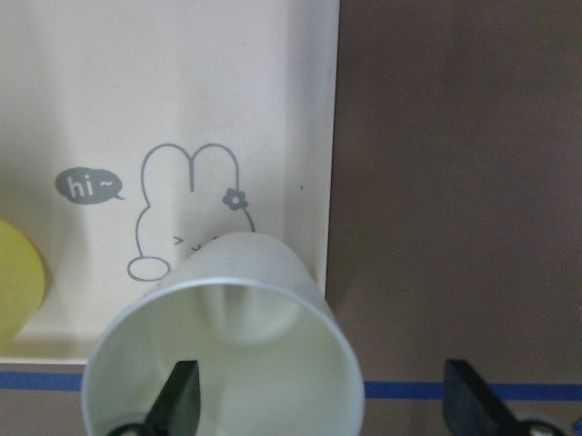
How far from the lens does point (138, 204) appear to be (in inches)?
7.28

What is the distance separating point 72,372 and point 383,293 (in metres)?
0.156

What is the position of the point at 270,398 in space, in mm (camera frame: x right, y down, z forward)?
(-9, 70, 164)

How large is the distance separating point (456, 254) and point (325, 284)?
0.204ft

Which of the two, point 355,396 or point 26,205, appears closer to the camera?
point 355,396

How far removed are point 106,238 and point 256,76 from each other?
97 millimetres

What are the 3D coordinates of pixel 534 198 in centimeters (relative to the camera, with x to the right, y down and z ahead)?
(10.8, -1.0, 18.9)

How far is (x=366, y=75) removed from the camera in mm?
175

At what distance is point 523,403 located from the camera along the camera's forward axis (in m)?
0.216

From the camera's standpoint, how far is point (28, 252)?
0.179 m

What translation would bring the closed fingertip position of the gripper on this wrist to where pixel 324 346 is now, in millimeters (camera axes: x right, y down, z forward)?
(-1, -9, 2)

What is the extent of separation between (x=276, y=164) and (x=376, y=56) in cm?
6.0

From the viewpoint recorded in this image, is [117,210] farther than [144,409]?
Yes

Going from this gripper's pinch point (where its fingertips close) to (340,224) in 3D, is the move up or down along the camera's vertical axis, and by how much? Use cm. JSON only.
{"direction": "up", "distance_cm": 5.5}

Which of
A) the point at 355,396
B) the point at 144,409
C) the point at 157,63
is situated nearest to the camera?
the point at 355,396

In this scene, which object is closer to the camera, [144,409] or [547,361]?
[144,409]

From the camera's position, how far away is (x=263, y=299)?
197 mm

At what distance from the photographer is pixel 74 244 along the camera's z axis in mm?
188

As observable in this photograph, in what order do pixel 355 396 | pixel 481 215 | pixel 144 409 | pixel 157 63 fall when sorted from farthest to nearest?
1. pixel 481 215
2. pixel 157 63
3. pixel 144 409
4. pixel 355 396

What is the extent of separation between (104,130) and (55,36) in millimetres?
40

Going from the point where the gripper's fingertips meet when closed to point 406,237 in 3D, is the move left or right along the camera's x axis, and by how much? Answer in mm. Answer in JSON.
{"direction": "right", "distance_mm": 39}

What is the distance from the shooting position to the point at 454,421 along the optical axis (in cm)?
13.8

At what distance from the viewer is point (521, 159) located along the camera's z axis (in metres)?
0.185

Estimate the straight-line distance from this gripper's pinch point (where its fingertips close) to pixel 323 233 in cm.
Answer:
5.7

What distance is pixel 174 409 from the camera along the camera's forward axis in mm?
116

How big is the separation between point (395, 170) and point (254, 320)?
9.5 cm

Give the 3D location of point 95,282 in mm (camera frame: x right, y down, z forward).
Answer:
(-91, 29, 193)
